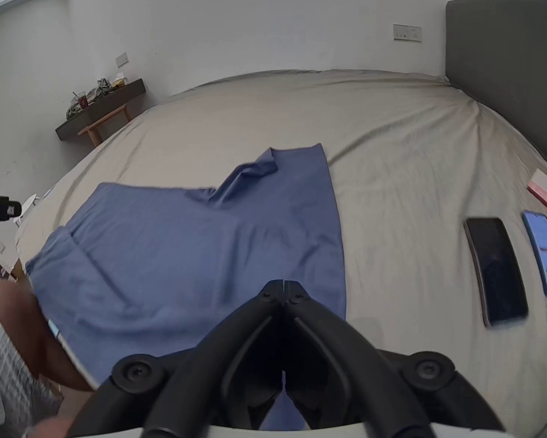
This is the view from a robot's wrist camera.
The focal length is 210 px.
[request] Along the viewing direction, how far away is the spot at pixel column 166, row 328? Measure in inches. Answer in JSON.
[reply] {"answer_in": 8.1}
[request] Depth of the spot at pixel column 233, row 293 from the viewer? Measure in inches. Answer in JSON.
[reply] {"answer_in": 9.0}
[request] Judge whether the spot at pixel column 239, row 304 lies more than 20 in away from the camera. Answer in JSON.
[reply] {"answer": false}
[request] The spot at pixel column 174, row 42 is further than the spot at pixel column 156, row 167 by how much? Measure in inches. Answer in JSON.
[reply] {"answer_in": 21.9}
